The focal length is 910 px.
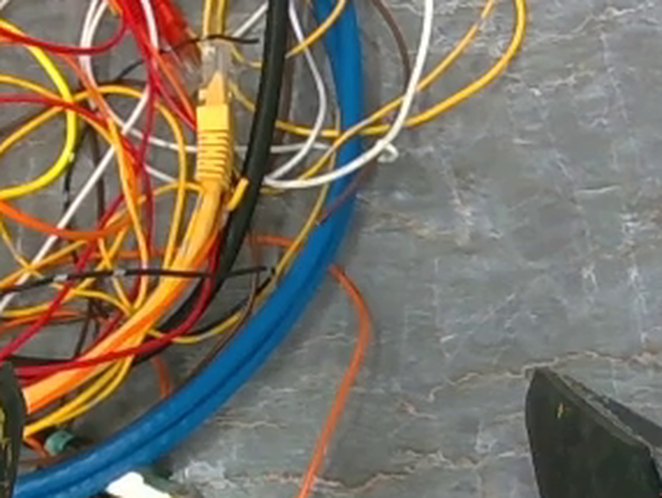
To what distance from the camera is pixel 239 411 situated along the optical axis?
258 millimetres

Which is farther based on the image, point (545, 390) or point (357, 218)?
point (357, 218)

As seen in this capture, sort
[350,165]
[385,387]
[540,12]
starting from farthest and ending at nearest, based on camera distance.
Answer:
[540,12], [385,387], [350,165]

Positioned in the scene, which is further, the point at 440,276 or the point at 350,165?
the point at 440,276

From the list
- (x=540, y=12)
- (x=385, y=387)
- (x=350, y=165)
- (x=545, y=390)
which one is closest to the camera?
(x=545, y=390)

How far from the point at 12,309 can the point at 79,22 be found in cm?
9.9

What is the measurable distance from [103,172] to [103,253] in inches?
1.13

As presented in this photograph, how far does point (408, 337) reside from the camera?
259 mm

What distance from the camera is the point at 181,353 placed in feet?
0.848

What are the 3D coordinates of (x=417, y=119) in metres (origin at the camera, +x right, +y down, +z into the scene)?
(0.026, -0.038, 0.272)

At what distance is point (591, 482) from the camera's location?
12.2 centimetres

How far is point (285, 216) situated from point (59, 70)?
8.8 cm

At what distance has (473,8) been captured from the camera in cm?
28.5

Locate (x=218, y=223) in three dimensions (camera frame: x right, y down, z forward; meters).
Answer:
(-0.031, -0.007, 0.248)

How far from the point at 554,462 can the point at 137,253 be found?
0.160 m

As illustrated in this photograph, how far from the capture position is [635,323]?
0.830ft

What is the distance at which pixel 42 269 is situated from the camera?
0.275 metres

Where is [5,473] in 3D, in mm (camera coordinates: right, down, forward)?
(-51, 35, 138)

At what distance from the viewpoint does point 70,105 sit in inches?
11.04

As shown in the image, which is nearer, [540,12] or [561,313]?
[561,313]

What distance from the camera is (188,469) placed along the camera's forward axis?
255 mm

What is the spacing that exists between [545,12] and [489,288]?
0.089 metres

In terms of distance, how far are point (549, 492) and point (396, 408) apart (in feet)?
0.373
